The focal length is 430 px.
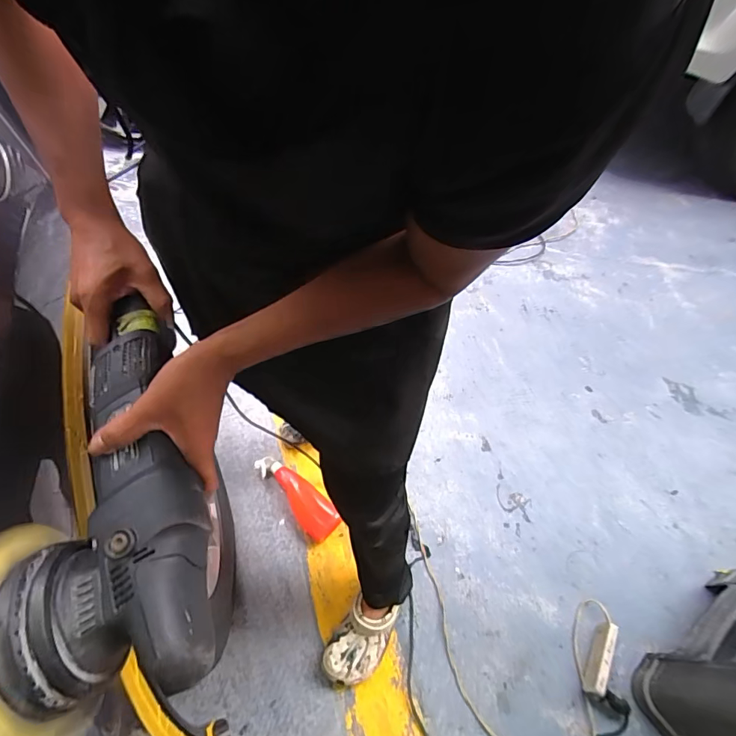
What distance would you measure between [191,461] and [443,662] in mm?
996

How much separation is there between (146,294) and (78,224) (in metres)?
0.091

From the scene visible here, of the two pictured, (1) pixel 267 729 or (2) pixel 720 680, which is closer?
(2) pixel 720 680

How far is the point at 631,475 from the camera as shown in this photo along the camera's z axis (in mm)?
1342

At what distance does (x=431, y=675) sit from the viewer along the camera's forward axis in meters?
1.038

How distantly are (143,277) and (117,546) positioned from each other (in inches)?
10.28

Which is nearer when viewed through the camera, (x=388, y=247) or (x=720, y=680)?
(x=388, y=247)

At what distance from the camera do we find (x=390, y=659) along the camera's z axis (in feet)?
3.500

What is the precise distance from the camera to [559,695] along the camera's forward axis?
1.018 metres

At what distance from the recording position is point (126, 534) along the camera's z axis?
306 mm

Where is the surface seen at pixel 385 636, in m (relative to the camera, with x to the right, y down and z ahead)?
(0.043, 0.656, 1.049)

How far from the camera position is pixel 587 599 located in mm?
1134

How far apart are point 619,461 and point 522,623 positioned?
604 millimetres

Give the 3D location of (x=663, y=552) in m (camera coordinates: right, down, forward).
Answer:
(0.848, 0.530, 1.232)

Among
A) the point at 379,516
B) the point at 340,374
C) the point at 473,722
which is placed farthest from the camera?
the point at 473,722

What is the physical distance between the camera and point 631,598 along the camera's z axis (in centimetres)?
114.2

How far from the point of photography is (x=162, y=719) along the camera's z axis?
0.477 m

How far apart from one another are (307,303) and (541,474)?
47.04 inches

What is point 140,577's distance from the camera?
0.975 feet

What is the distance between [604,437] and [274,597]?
3.787 feet

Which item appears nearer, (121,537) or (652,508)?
(121,537)

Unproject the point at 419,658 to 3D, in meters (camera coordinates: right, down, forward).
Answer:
(0.129, 0.719, 1.061)

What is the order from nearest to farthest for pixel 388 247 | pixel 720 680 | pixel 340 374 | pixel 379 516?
pixel 388 247 → pixel 340 374 → pixel 379 516 → pixel 720 680
